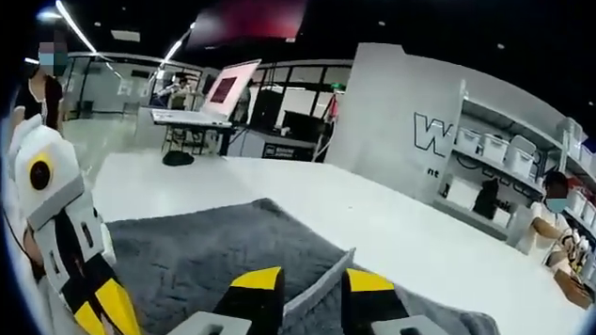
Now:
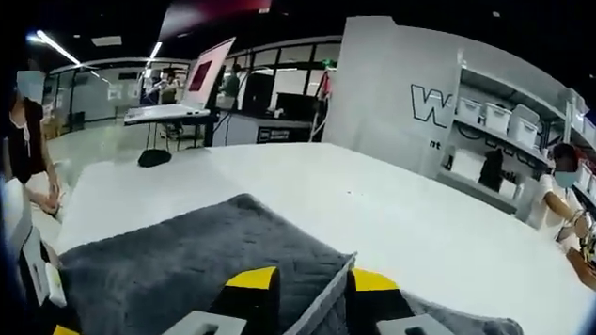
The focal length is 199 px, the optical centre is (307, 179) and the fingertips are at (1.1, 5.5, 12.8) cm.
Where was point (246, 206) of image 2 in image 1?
[267, 208]
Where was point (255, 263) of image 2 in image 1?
[272, 254]
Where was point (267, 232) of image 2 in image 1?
[286, 229]
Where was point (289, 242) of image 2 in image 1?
[303, 237]
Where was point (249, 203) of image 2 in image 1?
[270, 206]
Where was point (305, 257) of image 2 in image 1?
[315, 248]
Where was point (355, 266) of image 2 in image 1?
[353, 262]
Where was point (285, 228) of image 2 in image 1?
[300, 227]
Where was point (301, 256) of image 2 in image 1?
[312, 247]
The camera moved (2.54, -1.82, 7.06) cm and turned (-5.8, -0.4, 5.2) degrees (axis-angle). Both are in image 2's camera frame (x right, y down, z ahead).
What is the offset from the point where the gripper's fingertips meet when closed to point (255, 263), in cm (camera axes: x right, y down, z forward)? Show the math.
In image 1: (272, 254)
Lens distortion: too large to triangulate
Depth ≈ 19.2 cm
Right of the camera ≈ -5.5 cm
Down from the camera ≈ 9.0 cm
Offset = (right, down, depth) − fingertips = (-5.5, 9.0, 19.2) − (1.1, 5.5, 12.8) = (-6.6, 3.5, 6.4) cm
Would the fingertips close on that exact spot? no
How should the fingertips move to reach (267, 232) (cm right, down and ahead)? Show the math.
In image 1: (286, 229)
Lens distortion: too large to triangulate
Depth ≈ 24.6 cm
Right of the camera ≈ -5.1 cm
Down from the camera ≈ 6.9 cm
Offset = (right, down, depth) − fingertips = (-5.1, 6.9, 24.6) − (1.1, 5.5, 12.8) = (-6.2, 1.4, 11.8) cm
Would the fingertips close on that exact spot? no
